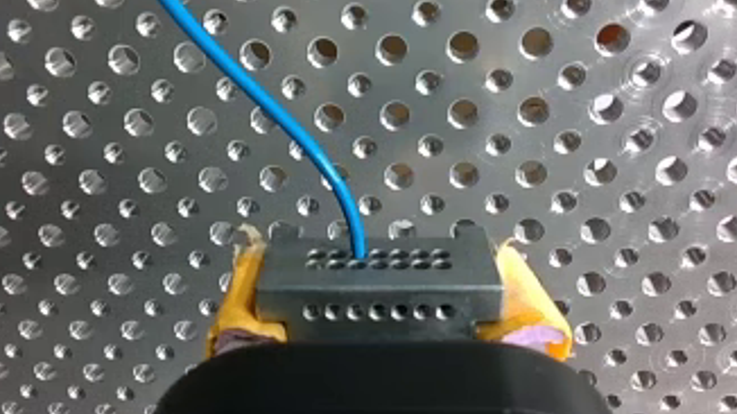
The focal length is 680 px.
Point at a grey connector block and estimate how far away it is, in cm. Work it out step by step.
Position in the image: (412, 295)
Opposite edges: (258, 286), (500, 283)
Size in pixels = √((500 − 258)² + (286 − 283)²) = 242 px
Actual size ≈ 4.0 cm
Depth = focal length × actual size / size in pixels = 680 × 4.0 / 242 = 11.2 cm
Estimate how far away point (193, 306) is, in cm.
24.4
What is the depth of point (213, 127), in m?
0.21
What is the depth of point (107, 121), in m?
0.21
